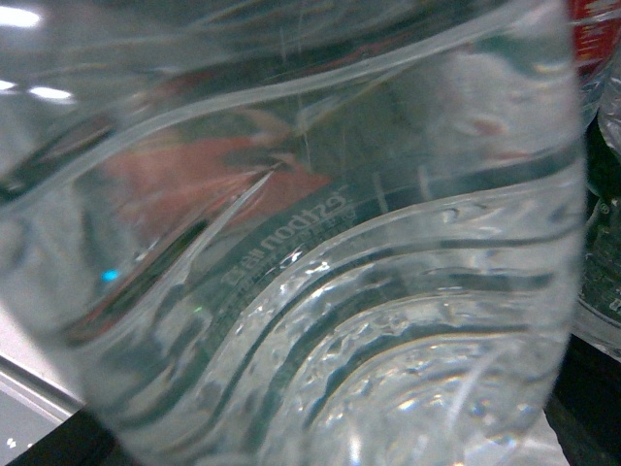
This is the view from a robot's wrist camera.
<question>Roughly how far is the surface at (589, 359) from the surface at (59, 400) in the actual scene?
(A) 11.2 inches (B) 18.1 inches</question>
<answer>A</answer>
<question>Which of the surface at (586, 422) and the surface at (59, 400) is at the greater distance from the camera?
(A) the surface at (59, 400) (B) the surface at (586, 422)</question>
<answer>A</answer>
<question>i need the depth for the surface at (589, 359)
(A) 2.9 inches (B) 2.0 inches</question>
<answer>A</answer>
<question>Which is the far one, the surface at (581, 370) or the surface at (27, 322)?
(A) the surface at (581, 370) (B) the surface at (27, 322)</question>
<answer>B</answer>
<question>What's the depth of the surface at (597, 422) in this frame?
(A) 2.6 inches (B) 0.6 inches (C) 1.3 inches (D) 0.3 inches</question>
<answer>A</answer>
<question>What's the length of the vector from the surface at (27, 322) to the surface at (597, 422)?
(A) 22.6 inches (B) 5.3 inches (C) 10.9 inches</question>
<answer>C</answer>
